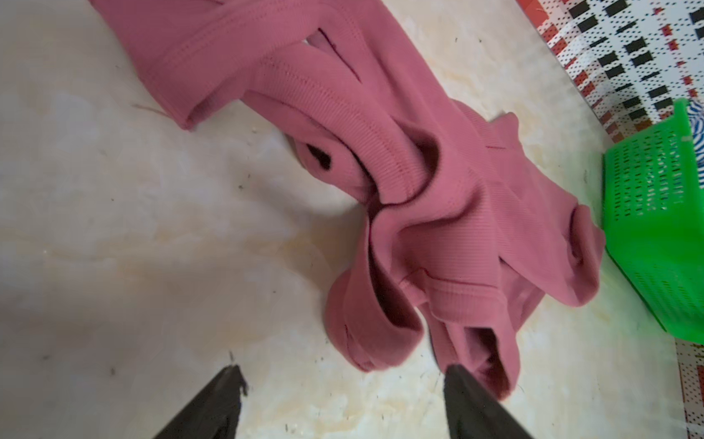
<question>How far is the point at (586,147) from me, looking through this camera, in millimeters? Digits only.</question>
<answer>451</answer>
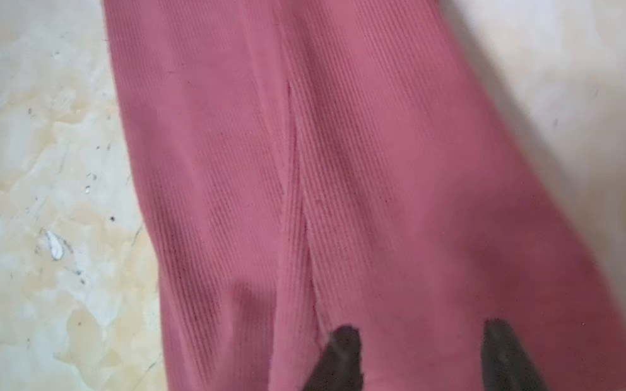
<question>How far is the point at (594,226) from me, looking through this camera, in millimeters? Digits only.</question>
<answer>116</answer>
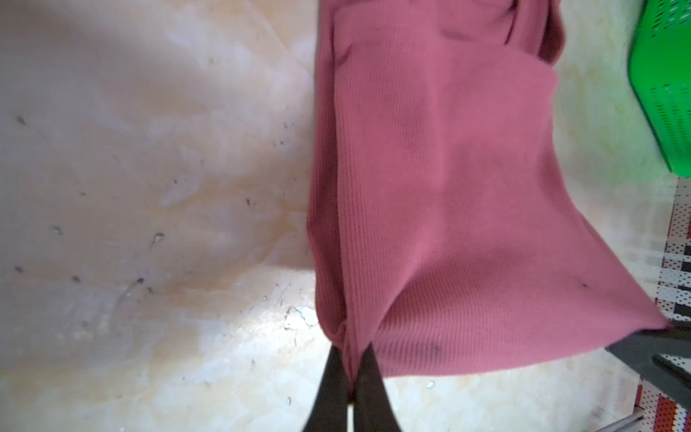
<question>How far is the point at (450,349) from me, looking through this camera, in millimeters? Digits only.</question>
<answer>107</answer>
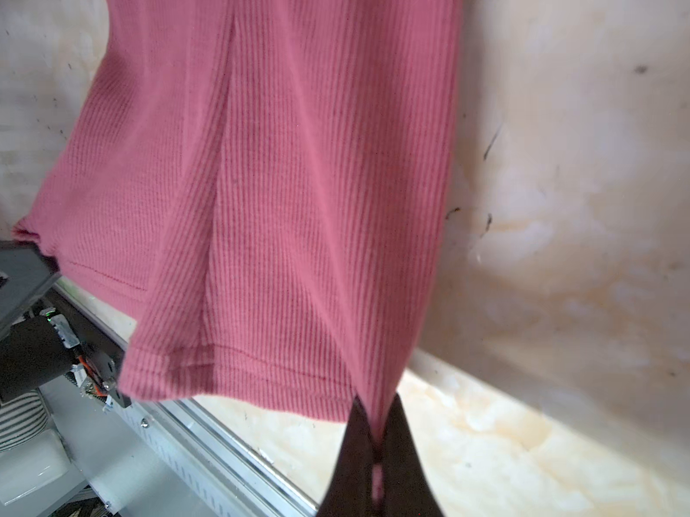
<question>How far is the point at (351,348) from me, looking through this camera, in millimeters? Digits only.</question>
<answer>89</answer>
